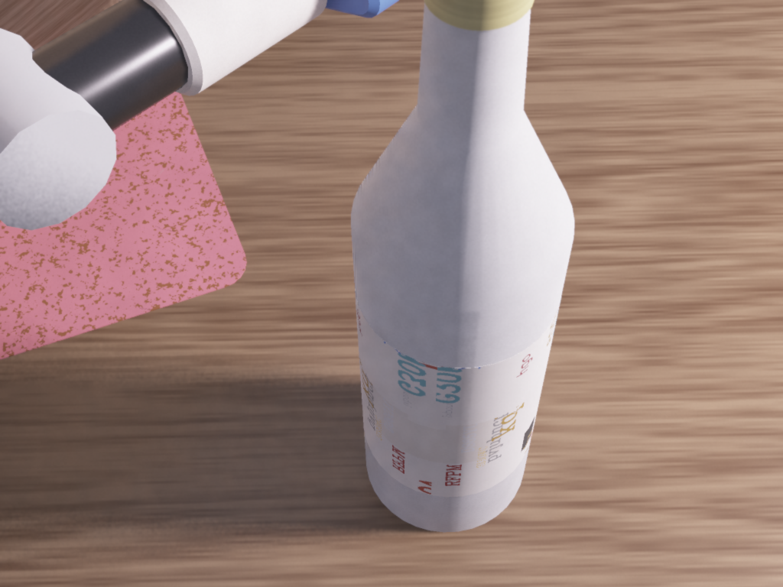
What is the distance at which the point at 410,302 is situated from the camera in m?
0.359

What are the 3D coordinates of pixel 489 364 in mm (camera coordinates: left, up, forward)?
(-34, -25, 385)

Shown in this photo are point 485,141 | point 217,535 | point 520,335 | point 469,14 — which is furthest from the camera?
point 217,535

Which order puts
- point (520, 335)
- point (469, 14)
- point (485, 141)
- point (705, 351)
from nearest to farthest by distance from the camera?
point (469, 14), point (485, 141), point (520, 335), point (705, 351)

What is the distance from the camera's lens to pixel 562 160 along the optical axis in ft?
2.080

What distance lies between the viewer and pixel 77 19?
0.594 metres

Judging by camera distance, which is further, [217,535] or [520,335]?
[217,535]

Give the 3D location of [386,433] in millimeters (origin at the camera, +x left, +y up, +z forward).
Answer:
(2, -57, 451)

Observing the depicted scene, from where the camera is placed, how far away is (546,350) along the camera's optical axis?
0.413 metres

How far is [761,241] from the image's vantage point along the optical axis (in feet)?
1.969

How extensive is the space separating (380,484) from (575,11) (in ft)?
1.168

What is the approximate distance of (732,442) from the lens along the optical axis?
1.748 ft

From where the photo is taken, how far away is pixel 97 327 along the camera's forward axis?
0.572 metres

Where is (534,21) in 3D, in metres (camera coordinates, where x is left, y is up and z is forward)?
(-0.091, 0.173, 0.699)

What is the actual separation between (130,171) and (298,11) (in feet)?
0.646

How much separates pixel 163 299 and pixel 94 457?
94 millimetres

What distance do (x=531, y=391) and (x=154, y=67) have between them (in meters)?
0.196

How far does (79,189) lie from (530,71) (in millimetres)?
332

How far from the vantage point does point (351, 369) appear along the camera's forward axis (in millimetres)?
558

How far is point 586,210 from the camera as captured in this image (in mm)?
613

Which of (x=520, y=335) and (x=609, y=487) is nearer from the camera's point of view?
(x=520, y=335)

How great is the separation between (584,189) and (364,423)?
216 millimetres
